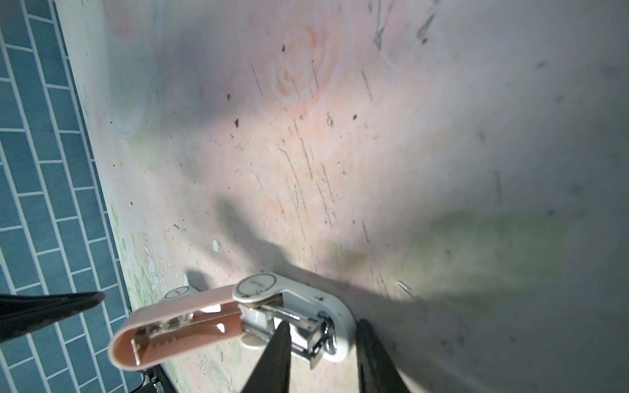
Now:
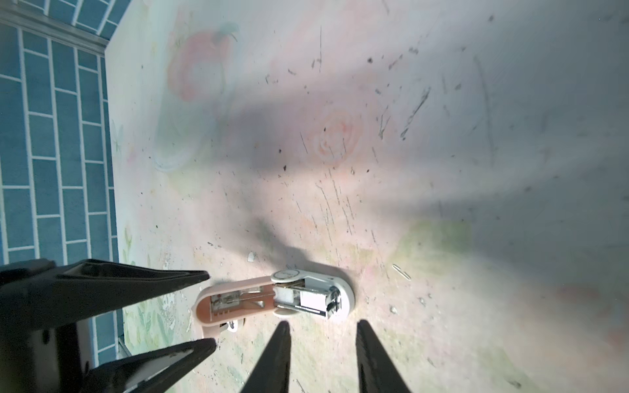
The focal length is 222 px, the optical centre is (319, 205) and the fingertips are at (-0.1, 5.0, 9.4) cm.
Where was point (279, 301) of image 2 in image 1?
[248, 322]
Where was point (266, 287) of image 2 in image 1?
[227, 304]
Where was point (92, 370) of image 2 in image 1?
out of view
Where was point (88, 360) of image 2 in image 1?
out of view
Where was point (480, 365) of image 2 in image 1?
out of view
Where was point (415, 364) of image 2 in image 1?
out of view
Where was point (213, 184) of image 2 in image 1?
[167, 153]
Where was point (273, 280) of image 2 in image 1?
[234, 298]
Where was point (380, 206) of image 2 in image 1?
[376, 182]
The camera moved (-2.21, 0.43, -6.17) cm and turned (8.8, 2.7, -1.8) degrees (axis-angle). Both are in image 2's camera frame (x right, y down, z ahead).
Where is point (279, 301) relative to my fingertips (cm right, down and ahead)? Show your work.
Match in image 1: (248, 322)
Lens distortion: small
Without the rotation = (248, 322) rotated by (-8.8, -2.7, 1.8) degrees = (224, 370)
Disparity in y = 370 - 301 = 69 px
Pixels from centre = 370 - 205 = 165 px
Depth = (focal length · move down - pixels from centre · move ahead) / disparity = (222 · 0.43 - 165 · (-6.17)) / 69 = (95.46 - (-1018.05)) / 69 = 1113.51 / 69 = 16.1 cm
Right of the camera ≈ -3.0 cm
Down from the camera ≈ 6.6 cm
From the fingertips = (right, down, depth) - fingertips = (-3.0, 6.6, 16.1) - (-0.1, 5.0, 9.4) = (-2.9, 1.6, 6.7) cm
Between the fingers? no
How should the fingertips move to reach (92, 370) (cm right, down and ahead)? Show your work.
Match in image 1: out of view, so can't triangulate
Depth ≈ 13.4 cm
Right of the camera ≈ -13.8 cm
Down from the camera ≈ 9.3 cm
From the fingertips = (right, down, depth) - fingertips = (-13.8, 9.3, 13.4) - (-0.1, 5.0, 9.4) = (-13.7, 4.3, 4.0) cm
Between the fingers? no
